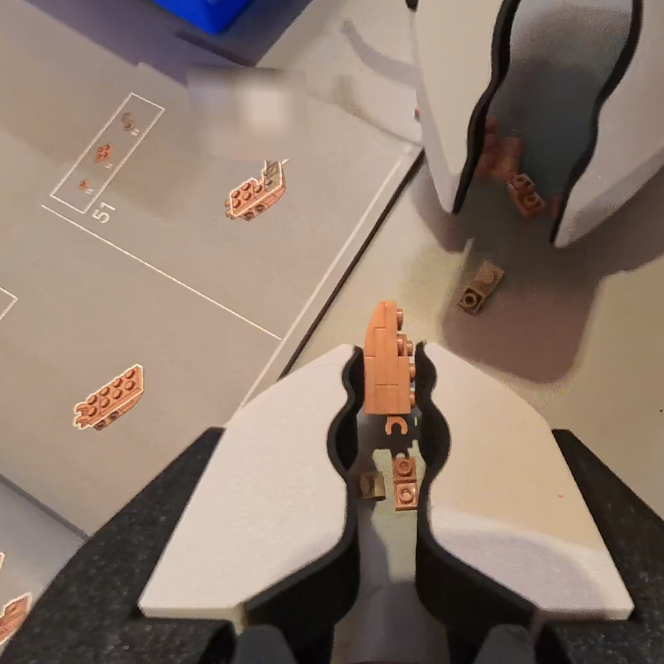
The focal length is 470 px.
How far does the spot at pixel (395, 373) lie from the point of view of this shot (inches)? about 5.1 inches
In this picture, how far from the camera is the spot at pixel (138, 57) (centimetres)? about 23.2 centimetres
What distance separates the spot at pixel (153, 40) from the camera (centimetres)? about 23.4 centimetres
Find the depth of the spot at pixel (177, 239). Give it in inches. about 7.7 inches
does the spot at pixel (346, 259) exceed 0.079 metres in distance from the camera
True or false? true
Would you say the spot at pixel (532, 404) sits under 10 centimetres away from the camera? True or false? false
